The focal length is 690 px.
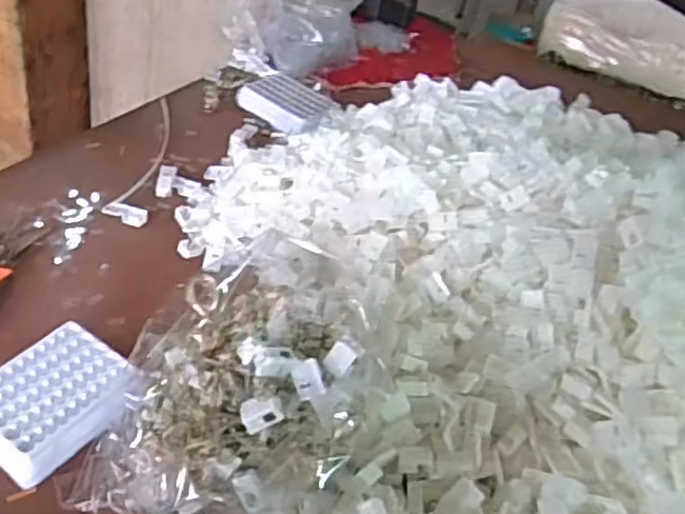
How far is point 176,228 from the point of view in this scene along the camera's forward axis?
77.5 centimetres

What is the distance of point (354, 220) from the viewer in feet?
2.34

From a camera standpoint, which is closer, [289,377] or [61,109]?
[289,377]

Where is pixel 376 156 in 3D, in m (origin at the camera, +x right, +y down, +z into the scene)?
(0.030, -0.101, 0.721)

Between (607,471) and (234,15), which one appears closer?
(607,471)

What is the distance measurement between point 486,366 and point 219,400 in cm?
24.4

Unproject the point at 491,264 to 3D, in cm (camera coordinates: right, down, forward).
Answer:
(13.0, 0.8, 66.6)

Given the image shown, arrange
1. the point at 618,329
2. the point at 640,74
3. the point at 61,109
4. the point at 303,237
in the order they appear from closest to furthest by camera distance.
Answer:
the point at 618,329, the point at 303,237, the point at 61,109, the point at 640,74

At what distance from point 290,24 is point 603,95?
87.1 cm

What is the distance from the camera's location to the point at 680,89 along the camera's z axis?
1617 millimetres

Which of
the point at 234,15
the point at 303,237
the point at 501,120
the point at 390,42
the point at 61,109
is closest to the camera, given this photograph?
the point at 303,237

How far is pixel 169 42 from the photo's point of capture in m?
1.33

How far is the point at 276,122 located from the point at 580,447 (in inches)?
24.58

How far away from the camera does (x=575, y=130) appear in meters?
0.87

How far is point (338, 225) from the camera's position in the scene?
28.36 inches

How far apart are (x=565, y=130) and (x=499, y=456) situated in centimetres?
45.5

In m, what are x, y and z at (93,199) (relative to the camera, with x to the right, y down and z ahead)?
(-0.294, -0.069, 0.783)

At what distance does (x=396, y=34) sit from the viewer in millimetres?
1355

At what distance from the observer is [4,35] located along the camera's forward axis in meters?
1.33

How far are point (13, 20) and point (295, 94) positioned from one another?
67.8 centimetres

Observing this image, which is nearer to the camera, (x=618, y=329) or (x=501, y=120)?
(x=618, y=329)

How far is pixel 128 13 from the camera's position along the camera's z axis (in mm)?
1329

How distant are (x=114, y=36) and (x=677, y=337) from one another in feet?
3.91
